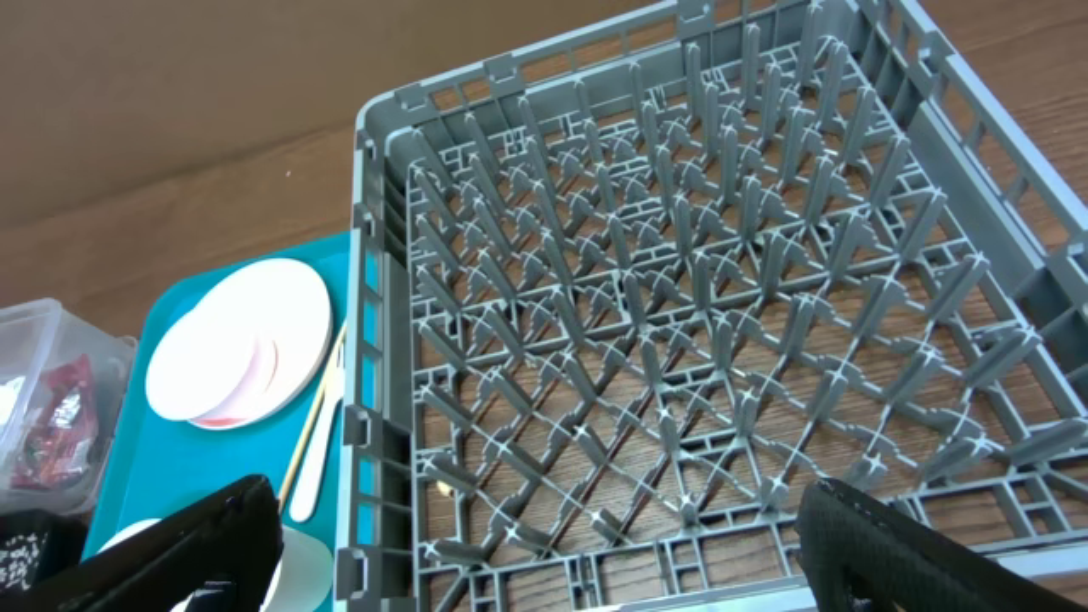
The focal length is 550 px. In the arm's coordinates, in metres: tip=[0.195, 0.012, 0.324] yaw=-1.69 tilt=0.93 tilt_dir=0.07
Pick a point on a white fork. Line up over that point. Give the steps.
White fork: pixel (308, 487)
Going straight down, the gripper lands at: (656, 566)
Error right in the image ≈ -0.290 m
Error up in the image ≈ 0.062 m
Image right, in the arm's axes = (cos(yaw), sin(yaw)) = (cos(-1.69), sin(-1.69)) = (-0.119, -0.993)
Image up, in the arm's axes = (-sin(yaw), cos(yaw)) = (0.993, -0.119)
Move = error right × image right + error up × image up = -0.290 × (-0.119, -0.993) + 0.062 × (0.993, -0.119) = (0.096, 0.281) m
Goal = tip + move = (0.195, 0.012) + (0.096, 0.281) = (0.291, 0.293) m
Distance to move = √(0.096² + 0.281²) = 0.297 m
Lined up before the move (within 0.02 m)? 0.297 ≥ 0.02, so no
